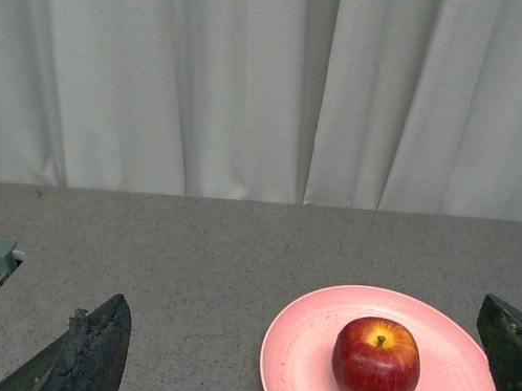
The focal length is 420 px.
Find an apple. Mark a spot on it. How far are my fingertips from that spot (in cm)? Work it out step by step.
Where the fingertips would meet: at (303, 307), depth ≈ 10.2 cm
Apple: at (374, 353), depth ≈ 35.4 cm
Ahead = object depth - fingertip depth = 35.4 - 10.2 = 25.2 cm
Right of the fingertips ≈ 8.6 cm
Down from the fingertips ≈ 8.5 cm
Total distance = sqrt(ahead^2 + right^2 + down^2) = sqrt(25.2^2 + 8.6^2 + 8.5^2) = 28.0 cm
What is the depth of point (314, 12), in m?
0.562
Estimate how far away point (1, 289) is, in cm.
50.5
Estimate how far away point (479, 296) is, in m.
0.543
